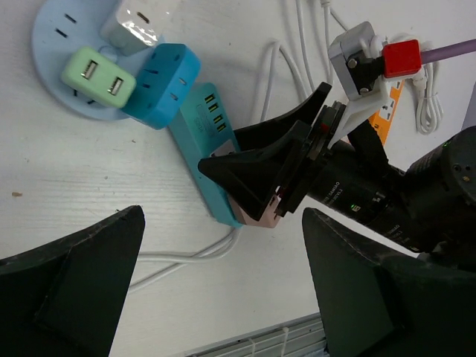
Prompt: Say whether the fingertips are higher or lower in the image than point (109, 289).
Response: higher

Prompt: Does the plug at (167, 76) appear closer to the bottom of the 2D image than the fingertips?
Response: no

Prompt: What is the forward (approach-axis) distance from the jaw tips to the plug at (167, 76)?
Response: 0.108 m

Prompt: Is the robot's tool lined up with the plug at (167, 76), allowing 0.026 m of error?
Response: no

